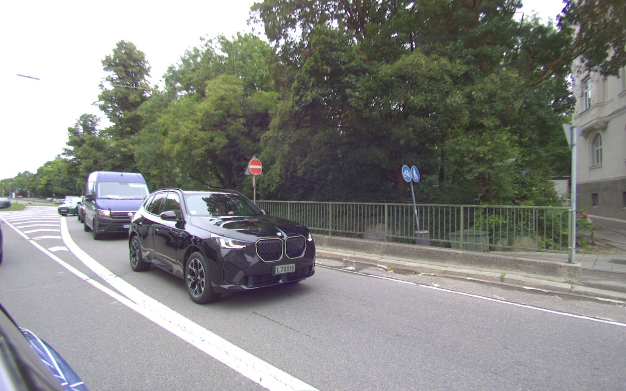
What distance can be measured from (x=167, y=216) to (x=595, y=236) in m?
16.3

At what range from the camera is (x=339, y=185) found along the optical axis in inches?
679

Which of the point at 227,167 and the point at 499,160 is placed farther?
the point at 227,167

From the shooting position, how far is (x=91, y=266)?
23.3 feet

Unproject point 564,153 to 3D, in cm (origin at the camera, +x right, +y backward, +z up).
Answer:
(3236, -4105, 495)

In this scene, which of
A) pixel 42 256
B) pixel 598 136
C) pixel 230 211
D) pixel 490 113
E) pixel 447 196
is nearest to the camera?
pixel 230 211

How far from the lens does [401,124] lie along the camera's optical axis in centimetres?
1599

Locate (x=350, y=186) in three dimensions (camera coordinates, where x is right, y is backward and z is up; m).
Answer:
(2.26, -17.16, 0.41)

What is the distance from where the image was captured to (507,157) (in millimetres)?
11264

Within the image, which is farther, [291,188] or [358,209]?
[291,188]

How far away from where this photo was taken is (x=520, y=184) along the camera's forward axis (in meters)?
13.2

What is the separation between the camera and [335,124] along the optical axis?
1189 centimetres

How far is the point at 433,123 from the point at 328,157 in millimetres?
5793

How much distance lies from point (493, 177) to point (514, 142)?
1.55 metres

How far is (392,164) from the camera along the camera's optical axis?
14042 millimetres

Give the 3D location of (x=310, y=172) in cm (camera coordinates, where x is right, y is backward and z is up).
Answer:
(15, -1837, 118)

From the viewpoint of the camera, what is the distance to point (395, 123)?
15.0 m

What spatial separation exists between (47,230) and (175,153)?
7180 mm

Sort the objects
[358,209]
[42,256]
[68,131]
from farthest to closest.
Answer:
1. [68,131]
2. [358,209]
3. [42,256]

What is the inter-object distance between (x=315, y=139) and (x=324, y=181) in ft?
7.66

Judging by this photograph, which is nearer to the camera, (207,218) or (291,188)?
(207,218)

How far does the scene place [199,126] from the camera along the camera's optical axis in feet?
63.7

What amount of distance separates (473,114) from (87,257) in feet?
40.9
